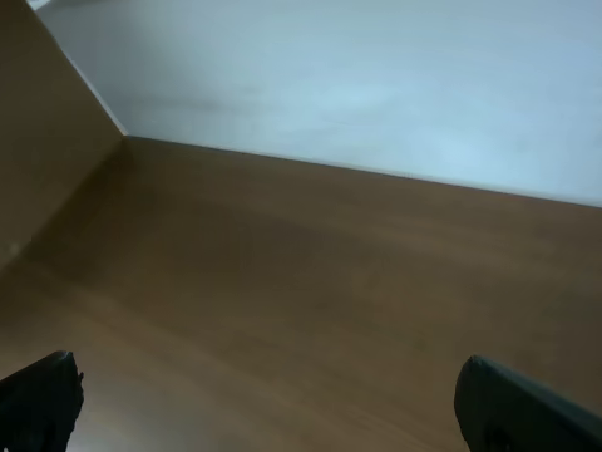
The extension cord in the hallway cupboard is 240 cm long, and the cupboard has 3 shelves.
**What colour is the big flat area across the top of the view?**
Pale bluish white

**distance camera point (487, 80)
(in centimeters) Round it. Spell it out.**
fifty-five centimetres

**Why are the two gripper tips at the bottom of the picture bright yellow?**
They aren't yellow; the gripper tips are black.

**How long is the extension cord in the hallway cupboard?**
240 cm

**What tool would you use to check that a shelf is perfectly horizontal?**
A spirit level

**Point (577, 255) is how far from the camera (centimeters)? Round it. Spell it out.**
fifty-nine centimetres

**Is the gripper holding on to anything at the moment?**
No, there is nothing between its fingers.

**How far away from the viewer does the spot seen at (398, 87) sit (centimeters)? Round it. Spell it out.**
sixty-two centimetres

